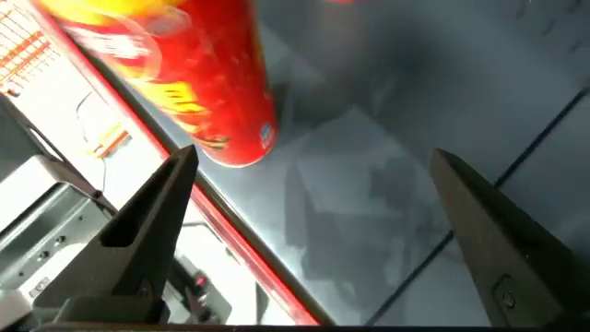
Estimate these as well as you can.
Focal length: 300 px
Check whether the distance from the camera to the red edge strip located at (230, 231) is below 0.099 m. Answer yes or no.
no
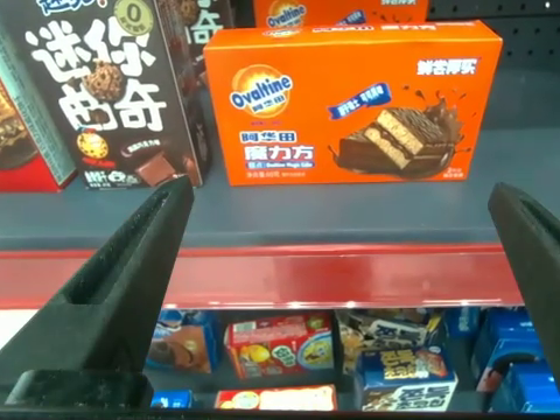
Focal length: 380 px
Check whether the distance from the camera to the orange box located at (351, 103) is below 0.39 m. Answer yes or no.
yes
